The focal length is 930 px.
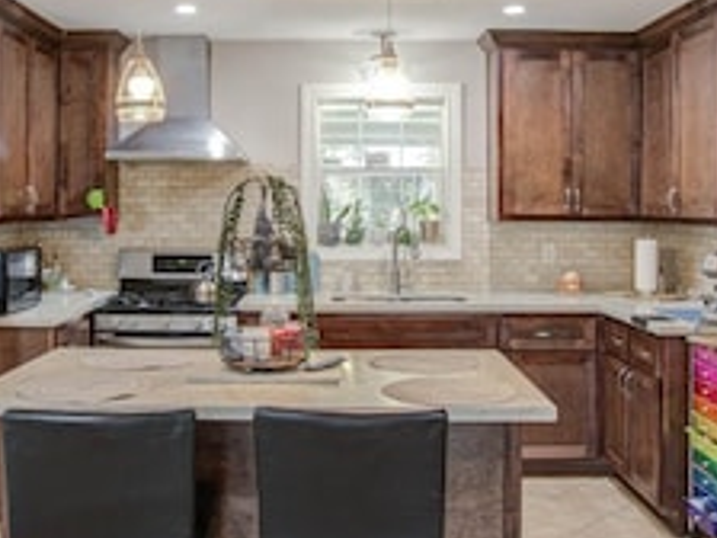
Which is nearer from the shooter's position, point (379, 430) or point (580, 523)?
point (379, 430)

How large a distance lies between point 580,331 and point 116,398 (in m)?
3.09

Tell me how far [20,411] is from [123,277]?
3.33 meters

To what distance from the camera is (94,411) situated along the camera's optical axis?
2282 millimetres

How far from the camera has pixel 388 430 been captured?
7.18 feet

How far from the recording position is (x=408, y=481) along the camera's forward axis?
222 cm

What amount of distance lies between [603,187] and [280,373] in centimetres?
306

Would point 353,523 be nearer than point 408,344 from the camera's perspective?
Yes

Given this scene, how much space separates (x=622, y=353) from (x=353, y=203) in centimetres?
182

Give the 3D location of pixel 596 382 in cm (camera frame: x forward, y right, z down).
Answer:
(501, 123, 58)

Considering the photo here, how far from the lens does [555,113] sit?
209 inches

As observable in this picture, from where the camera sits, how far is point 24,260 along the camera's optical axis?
4463 mm

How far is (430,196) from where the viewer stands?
5.68 metres

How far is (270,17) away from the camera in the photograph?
4.85 metres

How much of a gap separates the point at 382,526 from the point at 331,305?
2793 millimetres

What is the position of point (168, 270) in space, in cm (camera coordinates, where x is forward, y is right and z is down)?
(544, -114, 0)

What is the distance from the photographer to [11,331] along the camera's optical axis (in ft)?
13.8

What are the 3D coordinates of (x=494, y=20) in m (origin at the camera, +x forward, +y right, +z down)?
(5.04, 0.73, -1.36)

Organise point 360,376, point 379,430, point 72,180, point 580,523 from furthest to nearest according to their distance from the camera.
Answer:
point 72,180
point 580,523
point 360,376
point 379,430

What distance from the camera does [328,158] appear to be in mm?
5643

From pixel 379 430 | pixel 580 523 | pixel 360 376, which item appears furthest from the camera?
pixel 580 523

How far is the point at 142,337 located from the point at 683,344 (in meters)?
2.56

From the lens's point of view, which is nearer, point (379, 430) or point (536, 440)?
point (379, 430)
